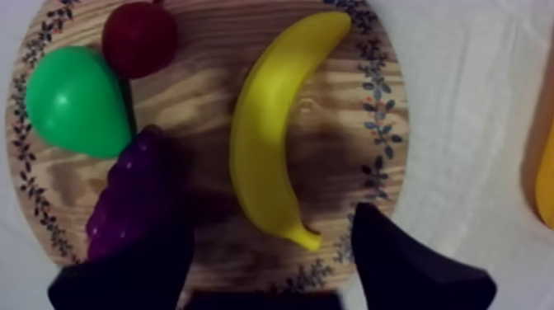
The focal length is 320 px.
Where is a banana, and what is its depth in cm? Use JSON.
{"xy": [272, 124], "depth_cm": 16.9}
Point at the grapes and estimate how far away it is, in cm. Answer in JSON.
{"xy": [132, 198], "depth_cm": 16.8}
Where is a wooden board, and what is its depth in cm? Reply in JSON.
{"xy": [346, 157], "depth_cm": 20.4}
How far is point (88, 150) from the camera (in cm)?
16.7
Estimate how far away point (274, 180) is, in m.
0.178
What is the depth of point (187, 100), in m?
0.198
